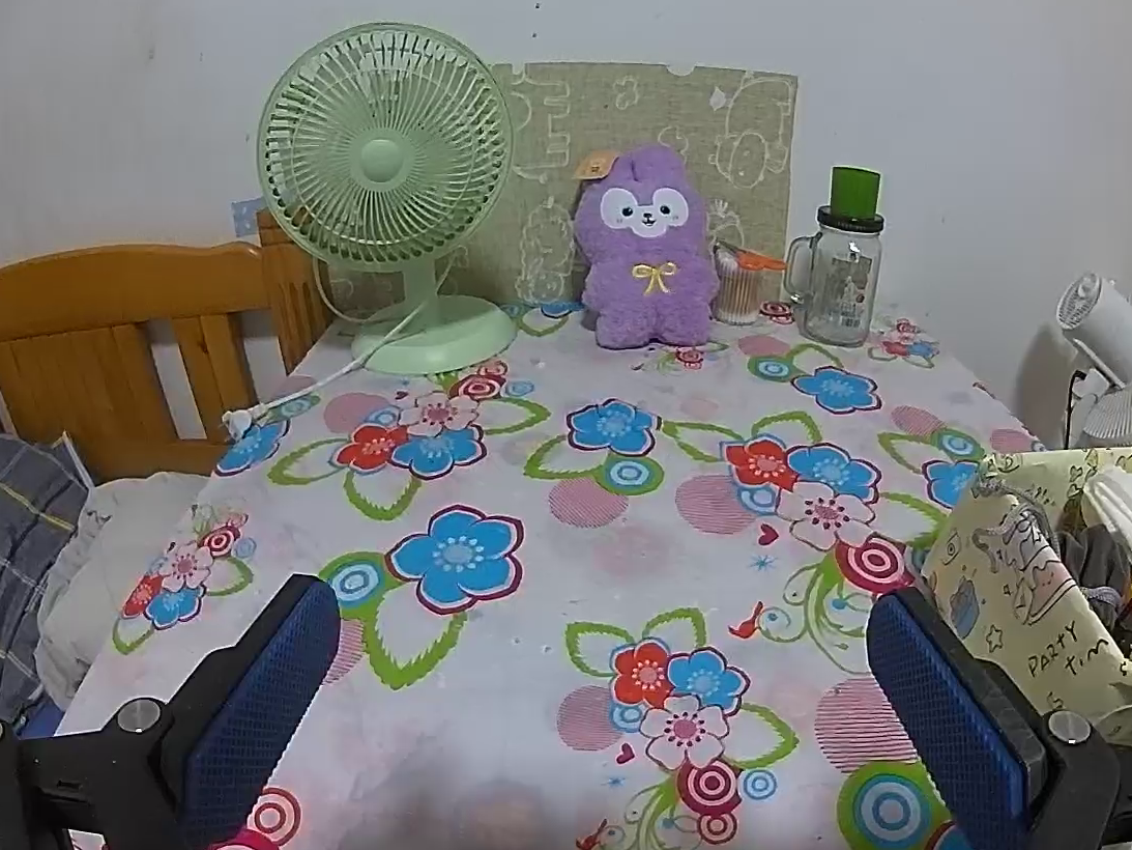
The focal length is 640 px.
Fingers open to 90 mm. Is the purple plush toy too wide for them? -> Yes.
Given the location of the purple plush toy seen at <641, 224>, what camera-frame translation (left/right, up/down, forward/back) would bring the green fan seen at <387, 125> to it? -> Right 208 mm, down 38 mm, forward 179 mm.
